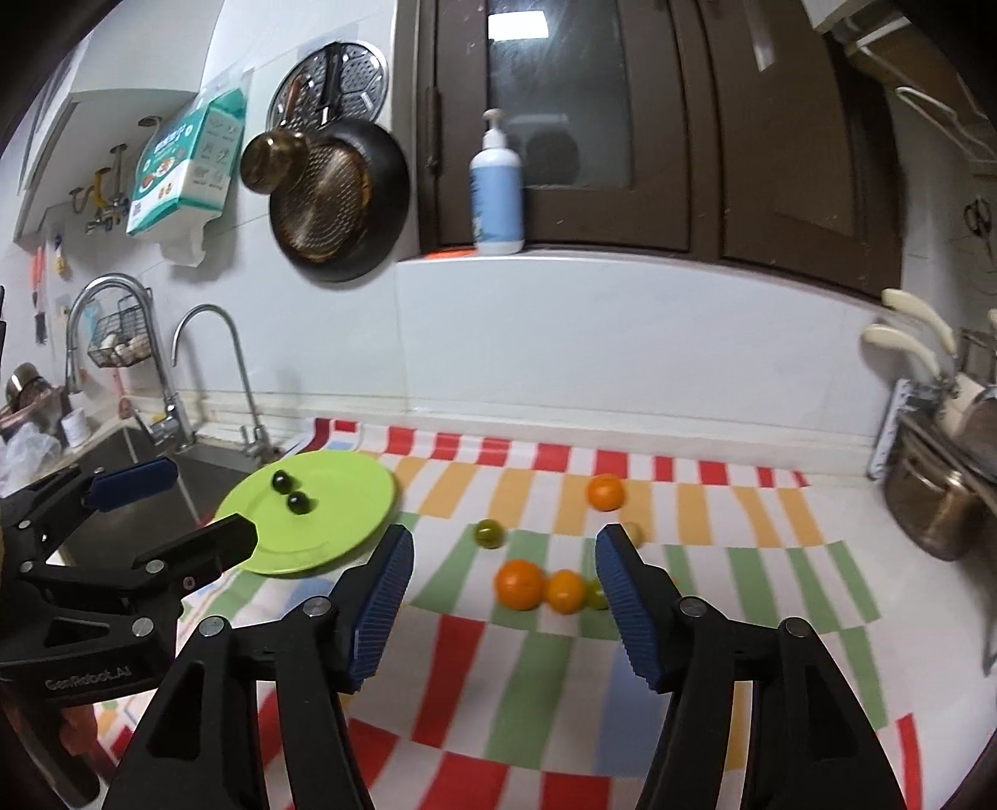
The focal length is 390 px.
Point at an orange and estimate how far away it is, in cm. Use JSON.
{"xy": [521, 577], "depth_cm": 27.7}
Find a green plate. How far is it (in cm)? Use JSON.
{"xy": [351, 490], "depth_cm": 41.8}
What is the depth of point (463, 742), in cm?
18.2
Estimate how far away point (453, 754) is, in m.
0.173
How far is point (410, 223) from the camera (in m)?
0.452
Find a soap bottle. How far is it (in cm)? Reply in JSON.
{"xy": [496, 167], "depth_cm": 36.7}
